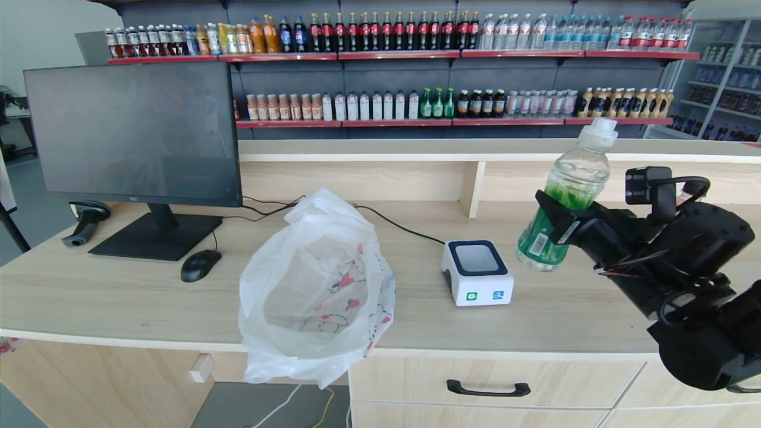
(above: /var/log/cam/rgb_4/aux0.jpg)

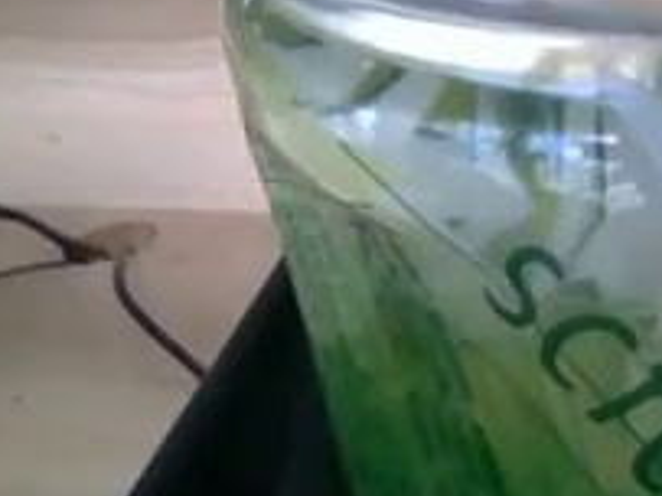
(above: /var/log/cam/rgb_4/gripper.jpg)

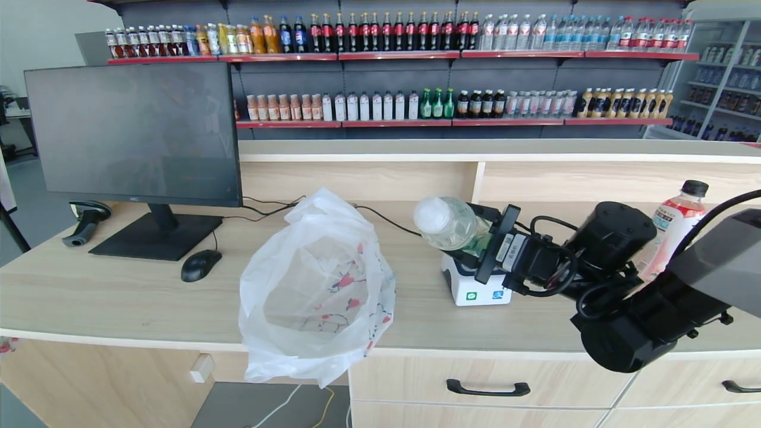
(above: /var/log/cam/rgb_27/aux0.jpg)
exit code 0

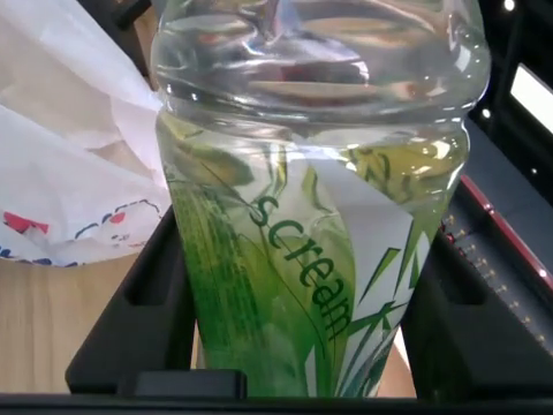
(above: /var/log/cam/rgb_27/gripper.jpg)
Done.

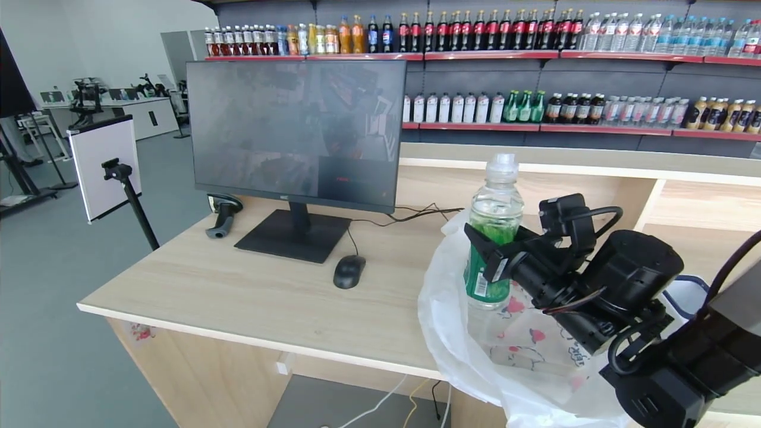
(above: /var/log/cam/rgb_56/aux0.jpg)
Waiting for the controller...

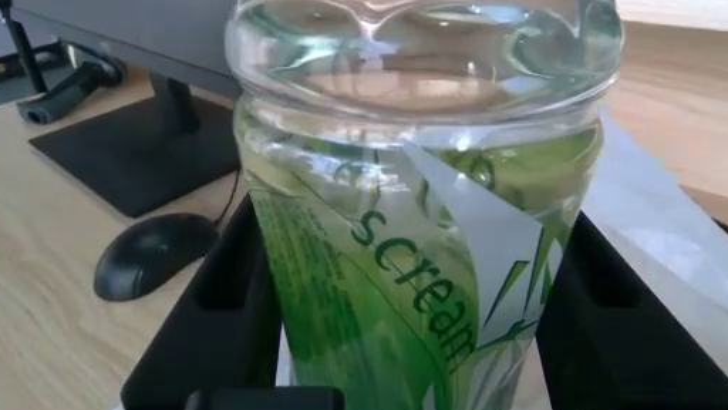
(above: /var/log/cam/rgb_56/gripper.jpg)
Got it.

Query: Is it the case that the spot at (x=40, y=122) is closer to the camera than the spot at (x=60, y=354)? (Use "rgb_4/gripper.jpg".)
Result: no
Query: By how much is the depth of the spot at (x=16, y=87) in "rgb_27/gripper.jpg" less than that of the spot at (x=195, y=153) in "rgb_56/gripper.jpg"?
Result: 19.9 cm
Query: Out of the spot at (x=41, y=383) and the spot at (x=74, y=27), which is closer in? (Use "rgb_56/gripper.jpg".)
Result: the spot at (x=41, y=383)
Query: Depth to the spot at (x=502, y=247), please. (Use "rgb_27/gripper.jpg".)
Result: around 214.2 cm
